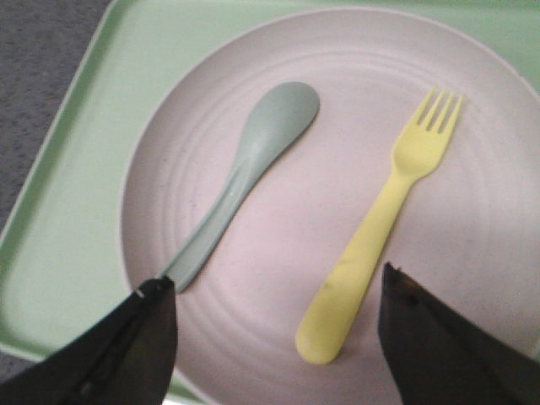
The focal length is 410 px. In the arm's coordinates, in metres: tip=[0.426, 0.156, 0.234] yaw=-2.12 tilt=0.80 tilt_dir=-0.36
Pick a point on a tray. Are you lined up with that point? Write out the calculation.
Tray: at (62, 278)
Going straight down, the gripper lands at: (316, 336)
Error right in the picture: about -0.148 m
Error up in the picture: about 0.039 m
Picture right, in the arm's axes = (cos(yaw), sin(yaw)) = (cos(-2.12), sin(-2.12)) = (-0.522, -0.853)
Picture up, in the arm's axes = (-sin(yaw), cos(yaw)) = (0.853, -0.522)
Move = error right * picture right + error up * picture up = -0.148 * (-0.522, -0.853) + 0.039 * (0.853, -0.522) = (0.111, 0.106) m
New position = tip + move = (0.426, 0.156) + (0.111, 0.106) = (0.537, 0.262) m
Distance to move = sqrt(0.111^2 + 0.106^2) = 0.153 m
Lined up (within 0.02 m)? 0.153 >= 0.02, so no
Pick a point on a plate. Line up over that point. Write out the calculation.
Plate: at (466, 235)
Going straight down, the gripper lands at: (316, 336)
Error right in the picture: about 0.079 m
Error up in the picture: about 0.049 m
Picture right, in the arm's axes = (cos(yaw), sin(yaw)) = (cos(-2.12), sin(-2.12)) = (-0.522, -0.853)
Picture up, in the arm's axes = (-sin(yaw), cos(yaw)) = (0.853, -0.522)
Move = error right * picture right + error up * picture up = 0.079 * (-0.522, -0.853) + 0.049 * (0.853, -0.522) = (0.001, -0.093) m
New position = tip + move = (0.426, 0.156) + (0.001, -0.093) = (0.427, 0.063) m
Distance to move = sqrt(0.001^2 + (-0.093)^2) = 0.093 m
Lined up already (within 0.02 m)? 0.093 >= 0.02, so no
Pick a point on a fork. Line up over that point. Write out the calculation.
Fork: at (420, 143)
Going straight down, the gripper lands at: (316, 336)
Error right in the picture: about 0.064 m
Error up in the picture: about 0.100 m
Picture right, in the arm's axes = (cos(yaw), sin(yaw)) = (cos(-2.12), sin(-2.12)) = (-0.522, -0.853)
Picture up, in the arm's axes = (-sin(yaw), cos(yaw)) = (0.853, -0.522)
Move = error right * picture right + error up * picture up = 0.064 * (-0.522, -0.853) + 0.100 * (0.853, -0.522) = (0.052, -0.107) m
New position = tip + move = (0.426, 0.156) + (0.052, -0.107) = (0.478, 0.049) m
Distance to move = sqrt(0.052^2 + (-0.107)^2) = 0.119 m
Lined up already (within 0.02 m)? 0.119 >= 0.02, so no
